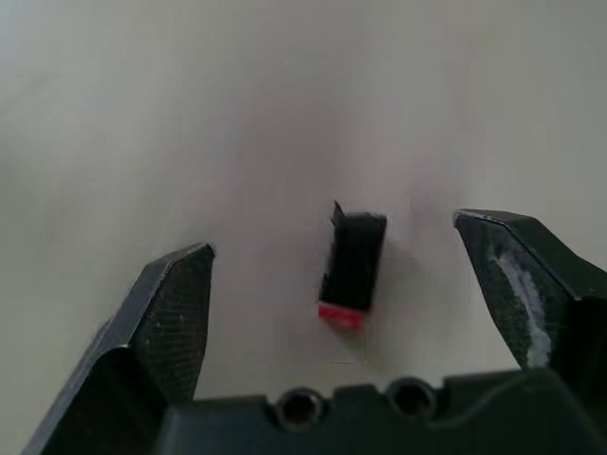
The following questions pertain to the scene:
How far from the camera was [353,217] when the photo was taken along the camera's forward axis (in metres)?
0.121

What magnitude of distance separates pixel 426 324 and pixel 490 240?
0.143 ft

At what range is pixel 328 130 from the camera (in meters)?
0.140

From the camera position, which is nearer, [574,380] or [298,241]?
[574,380]

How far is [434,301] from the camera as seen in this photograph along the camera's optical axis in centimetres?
11.8

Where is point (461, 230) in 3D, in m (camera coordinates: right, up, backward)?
(0.044, -0.001, -0.101)

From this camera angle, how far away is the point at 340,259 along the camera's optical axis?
0.116 meters

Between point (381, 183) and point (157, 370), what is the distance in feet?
0.313

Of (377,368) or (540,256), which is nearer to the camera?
(540,256)

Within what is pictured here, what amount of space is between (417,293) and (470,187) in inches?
1.72

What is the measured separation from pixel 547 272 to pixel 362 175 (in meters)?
0.077

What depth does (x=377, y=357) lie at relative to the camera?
0.378 ft

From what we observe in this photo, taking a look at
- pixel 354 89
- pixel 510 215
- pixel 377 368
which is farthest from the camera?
pixel 354 89

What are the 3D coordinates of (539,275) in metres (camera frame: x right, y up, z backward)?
(0.043, -0.009, -0.066)

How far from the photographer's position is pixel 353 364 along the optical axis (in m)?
0.115

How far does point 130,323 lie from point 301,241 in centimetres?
7.0

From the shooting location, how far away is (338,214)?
0.419 ft

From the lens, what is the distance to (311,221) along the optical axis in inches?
5.05

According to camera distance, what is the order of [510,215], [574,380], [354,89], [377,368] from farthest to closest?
[354,89] > [377,368] > [510,215] > [574,380]

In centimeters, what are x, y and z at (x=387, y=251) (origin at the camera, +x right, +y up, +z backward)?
(3.0, -0.8, -12.4)

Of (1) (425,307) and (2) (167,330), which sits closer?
(2) (167,330)

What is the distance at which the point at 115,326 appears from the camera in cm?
6.4

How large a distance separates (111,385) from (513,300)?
0.076 meters
